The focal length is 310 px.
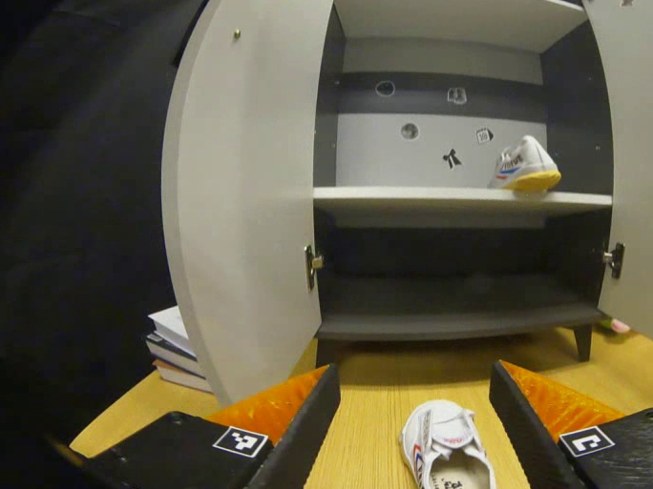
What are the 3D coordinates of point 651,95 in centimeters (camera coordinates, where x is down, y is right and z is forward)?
(-23.5, 40.1, 17.5)

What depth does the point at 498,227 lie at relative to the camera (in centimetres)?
56.3

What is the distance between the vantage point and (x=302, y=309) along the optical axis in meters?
0.375

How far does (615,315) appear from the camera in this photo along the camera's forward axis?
0.939ft

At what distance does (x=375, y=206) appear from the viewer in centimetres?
45.6

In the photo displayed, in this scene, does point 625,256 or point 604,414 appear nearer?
point 604,414

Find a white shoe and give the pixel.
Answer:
(448, 478)

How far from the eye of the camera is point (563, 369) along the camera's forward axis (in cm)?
34.2

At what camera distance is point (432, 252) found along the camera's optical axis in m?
0.610

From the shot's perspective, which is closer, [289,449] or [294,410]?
[289,449]

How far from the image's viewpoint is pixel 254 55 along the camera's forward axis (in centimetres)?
21.1

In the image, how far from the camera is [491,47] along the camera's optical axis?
1.553ft

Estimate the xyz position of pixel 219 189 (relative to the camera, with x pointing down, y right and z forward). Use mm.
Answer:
(-42, -79, 205)

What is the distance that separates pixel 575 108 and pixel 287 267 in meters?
0.587

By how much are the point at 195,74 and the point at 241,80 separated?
0.207 ft

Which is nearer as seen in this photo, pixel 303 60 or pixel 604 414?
pixel 604 414

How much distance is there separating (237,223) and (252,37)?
0.176 m

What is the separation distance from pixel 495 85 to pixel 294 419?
0.712 metres
